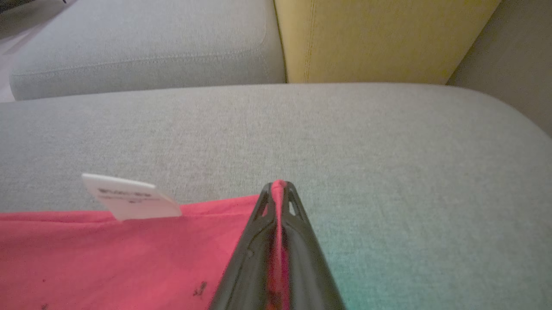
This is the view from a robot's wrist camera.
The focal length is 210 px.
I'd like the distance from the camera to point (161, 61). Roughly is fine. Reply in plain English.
The z-distance from the camera to point (161, 61) is 374 mm.

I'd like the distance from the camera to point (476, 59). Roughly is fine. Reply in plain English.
The z-distance from the camera to point (476, 59) is 348 mm.

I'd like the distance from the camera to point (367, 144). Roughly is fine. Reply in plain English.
The z-distance from the camera to point (367, 144) is 194 mm.

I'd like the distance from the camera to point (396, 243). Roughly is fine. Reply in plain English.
The z-distance from the camera to point (396, 243) is 142 mm.

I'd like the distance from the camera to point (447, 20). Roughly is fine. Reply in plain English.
The z-distance from the camera to point (447, 20) is 295 mm.

